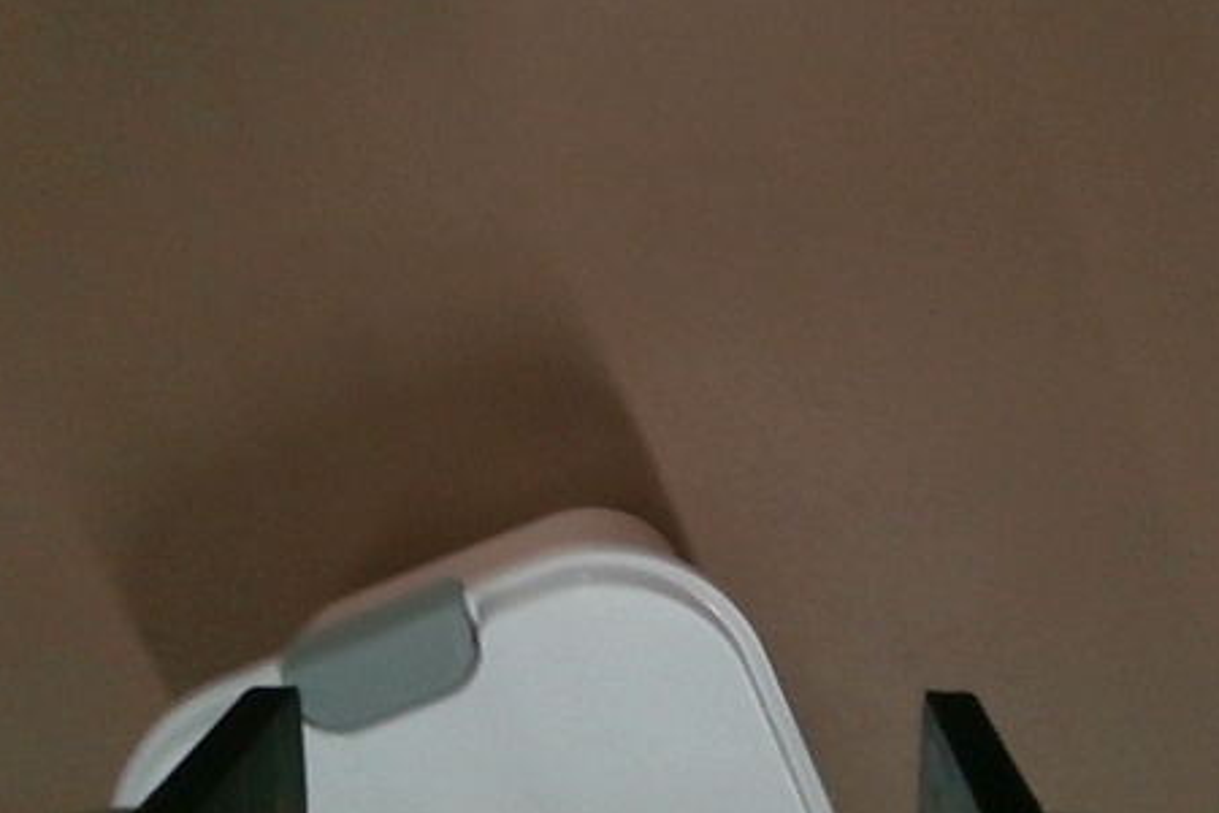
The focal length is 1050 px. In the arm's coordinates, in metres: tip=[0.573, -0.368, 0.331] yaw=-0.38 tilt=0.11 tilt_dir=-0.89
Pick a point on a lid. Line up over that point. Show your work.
Lid: pixel (570, 798)
Spot straight below the gripper: (590, 384)
Gap right in the picture ≈ -0.012 m
Gap up in the picture ≈ -0.119 m
Picture right, in the arm's axes = (cos(yaw), sin(yaw)) = (cos(-0.38), sin(-0.38)) = (0.929, -0.371)
Picture up, in the arm's axes = (-sin(yaw), cos(yaw)) = (0.371, 0.929)
Move = gap right · picture right + gap up · picture up = -0.012 · (0.929, -0.371) + (-0.119) · (0.371, 0.929) = (-0.055, -0.106) m
Target = tip + move = (0.573, -0.368) + (-0.055, -0.106) = (0.518, -0.474) m
Length of the move = √((-0.055)² + (-0.106)²) = 0.119 m
Lined up to begin with (within 0.02 m)? 0.119 ≥ 0.02, so no
